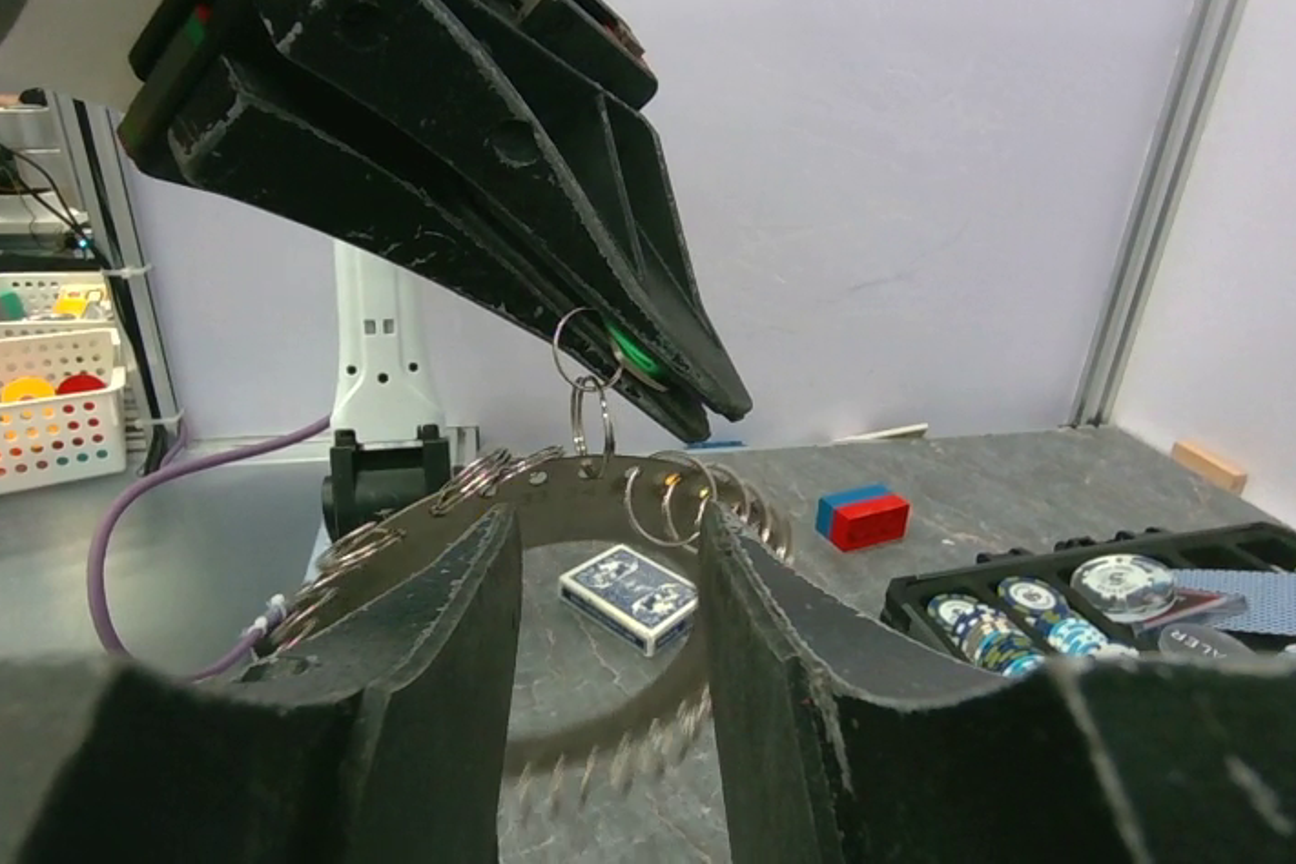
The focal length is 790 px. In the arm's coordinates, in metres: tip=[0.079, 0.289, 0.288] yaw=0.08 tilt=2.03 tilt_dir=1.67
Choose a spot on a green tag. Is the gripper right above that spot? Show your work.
Green tag: at (631, 349)
Spot straight below the gripper: below the picture
Gap right in the picture ≈ 0.004 m
Gap up in the picture ≈ 0.032 m
Picture right, in the arm's axes = (cos(yaw), sin(yaw)) = (cos(0.08), sin(0.08)) = (0.997, 0.080)
Picture up, in the arm's axes = (-sin(yaw), cos(yaw)) = (-0.080, 0.997)
Move = gap right × picture right + gap up × picture up = 0.004 × (0.997, 0.080) + 0.032 × (-0.080, 0.997) = (0.001, 0.032) m
Target = tip + move = (0.079, 0.289) + (0.001, 0.032) = (0.080, 0.321) m
Distance to move = √(0.001² + 0.032²) = 0.032 m
Lined up (within 0.02 m)? 0.032 ≥ 0.02, so no
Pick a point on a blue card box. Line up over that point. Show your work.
Blue card box: at (629, 598)
Spot straight below the gripper: below the picture
Gap right in the picture ≈ 0.016 m
Gap up in the picture ≈ 0.322 m
Picture right, in the arm's axes = (cos(yaw), sin(yaw)) = (cos(0.08), sin(0.08)) = (0.997, 0.080)
Picture up, in the arm's axes = (-sin(yaw), cos(yaw)) = (-0.080, 0.997)
Move = gap right × picture right + gap up × picture up = 0.016 × (0.997, 0.080) + 0.322 × (-0.080, 0.997) = (-0.010, 0.322) m
Target = tip + move = (0.079, 0.289) + (-0.010, 0.322) = (0.069, 0.611) m
Distance to move = √((-0.010)² + 0.322²) = 0.322 m
Already lined up (within 0.02 m)? 0.322 ≥ 0.02, so no
